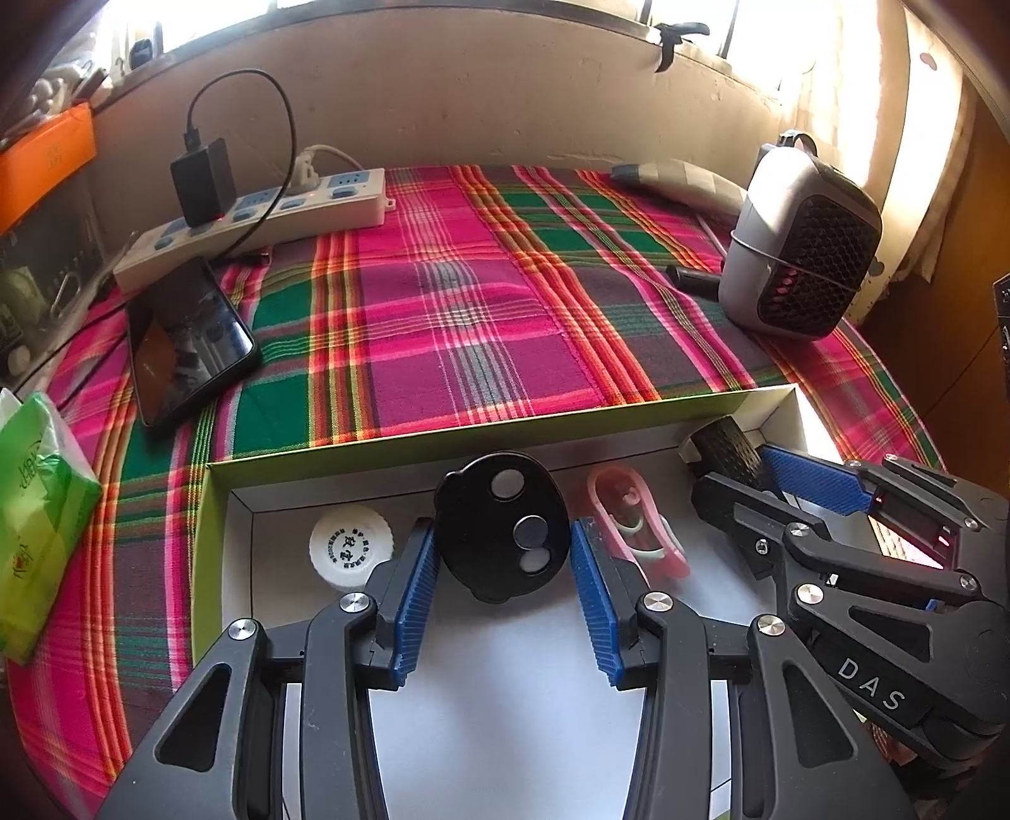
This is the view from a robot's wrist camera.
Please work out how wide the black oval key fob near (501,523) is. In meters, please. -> around 0.042 meters
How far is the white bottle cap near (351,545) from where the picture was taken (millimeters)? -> around 105 millimeters
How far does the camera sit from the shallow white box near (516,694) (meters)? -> around 0.101 meters
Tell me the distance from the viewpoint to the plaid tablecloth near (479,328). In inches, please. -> around 7.5 inches
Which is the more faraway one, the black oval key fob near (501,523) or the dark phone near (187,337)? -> the dark phone
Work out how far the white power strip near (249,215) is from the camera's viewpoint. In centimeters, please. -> around 21.2 centimeters
